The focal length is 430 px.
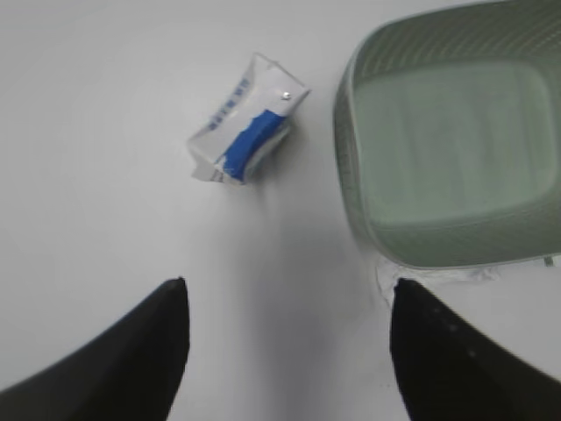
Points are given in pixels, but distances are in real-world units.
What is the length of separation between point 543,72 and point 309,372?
0.898 ft

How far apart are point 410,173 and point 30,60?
0.906 ft

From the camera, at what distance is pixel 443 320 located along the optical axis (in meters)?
0.09

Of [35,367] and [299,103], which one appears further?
[35,367]

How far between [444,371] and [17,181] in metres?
0.30

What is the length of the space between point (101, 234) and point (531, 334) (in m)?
0.32

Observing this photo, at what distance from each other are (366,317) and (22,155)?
0.878 feet

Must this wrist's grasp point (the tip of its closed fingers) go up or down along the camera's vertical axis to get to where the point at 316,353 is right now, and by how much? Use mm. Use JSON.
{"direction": "down", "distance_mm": 81}

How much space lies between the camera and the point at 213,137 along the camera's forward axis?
0.684ft

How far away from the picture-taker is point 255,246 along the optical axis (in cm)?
31.1

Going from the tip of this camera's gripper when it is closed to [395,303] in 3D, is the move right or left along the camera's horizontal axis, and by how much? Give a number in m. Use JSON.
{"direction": "right", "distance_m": 0.028}

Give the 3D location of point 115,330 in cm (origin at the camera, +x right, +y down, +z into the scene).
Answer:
(-3.5, 2.7, 9.0)

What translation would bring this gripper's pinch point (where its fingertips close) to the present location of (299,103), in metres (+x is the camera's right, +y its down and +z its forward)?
(0.006, -0.079, 0.092)

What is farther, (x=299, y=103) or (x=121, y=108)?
(x=121, y=108)

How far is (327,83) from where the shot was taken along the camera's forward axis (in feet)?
1.03

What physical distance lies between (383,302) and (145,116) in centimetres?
21.7

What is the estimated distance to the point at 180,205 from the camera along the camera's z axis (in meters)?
0.31

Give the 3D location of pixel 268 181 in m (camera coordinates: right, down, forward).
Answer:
(-0.010, -0.013, 0.311)

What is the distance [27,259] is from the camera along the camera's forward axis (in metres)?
0.30

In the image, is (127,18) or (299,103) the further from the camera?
(127,18)

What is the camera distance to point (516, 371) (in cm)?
7.5

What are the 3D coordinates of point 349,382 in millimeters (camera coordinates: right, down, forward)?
(49, 135, 318)

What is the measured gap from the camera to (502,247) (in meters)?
0.29

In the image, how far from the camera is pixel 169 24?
0.30 metres

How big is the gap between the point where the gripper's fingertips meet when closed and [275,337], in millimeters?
205
